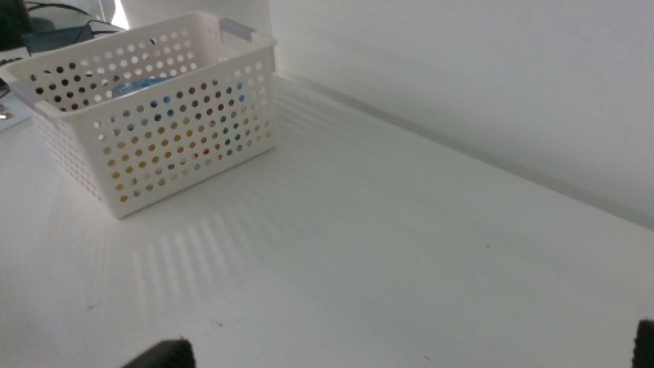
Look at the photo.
Tell me how far into the scene the dustbin at pixel column 163, row 122 sits, measured from the camera. Reply in plain English. The distance between the lens and the dustbin at pixel column 163, row 122 is 25.1 inches.
Give your best guess for how wide the dustbin at pixel column 163, row 122 is. Reply in plain English. The physical width of the dustbin at pixel column 163, row 122 comes out to 10.2 inches.
